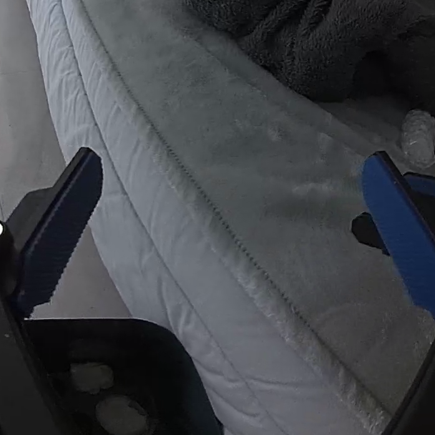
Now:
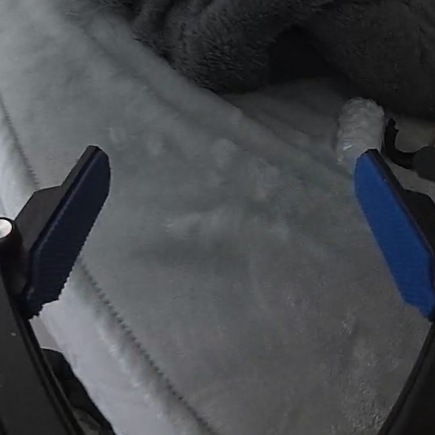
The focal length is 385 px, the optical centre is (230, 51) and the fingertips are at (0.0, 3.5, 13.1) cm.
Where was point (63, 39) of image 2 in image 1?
[184, 48]
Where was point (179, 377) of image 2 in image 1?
[304, 305]
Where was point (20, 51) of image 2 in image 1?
[145, 54]
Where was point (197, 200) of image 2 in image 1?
[309, 173]
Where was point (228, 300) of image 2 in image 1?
[337, 247]
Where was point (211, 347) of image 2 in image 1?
[327, 280]
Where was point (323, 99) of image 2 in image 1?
[387, 111]
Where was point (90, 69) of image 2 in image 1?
[212, 74]
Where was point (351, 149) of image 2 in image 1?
[415, 145]
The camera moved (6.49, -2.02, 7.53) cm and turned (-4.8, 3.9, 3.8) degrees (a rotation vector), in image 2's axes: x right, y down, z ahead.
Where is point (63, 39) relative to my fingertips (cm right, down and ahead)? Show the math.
In image 1: (184, 48)
Lens distortion: too large to triangulate
Estimated depth ≈ 29.5 cm
Right of the camera ≈ -13.7 cm
Down from the camera ≈ -1.0 cm
Offset = (right, down, depth) - fingertips = (-13.7, -1.0, 29.5) - (0.0, 3.5, 13.1) = (-13.7, -4.5, 16.4) cm
Between the fingers? no
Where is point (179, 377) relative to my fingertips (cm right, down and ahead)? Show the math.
In image 1: (304, 305)
Lens distortion: too large to triangulate
Estimated depth ≈ 13.2 cm
Right of the camera ≈ -2.4 cm
Down from the camera ≈ 15.5 cm
Offset = (right, down, depth) - fingertips = (-2.4, 15.5, 13.2) - (0.0, 3.5, 13.1) = (-2.4, 12.0, 0.1) cm
Between the fingers? no
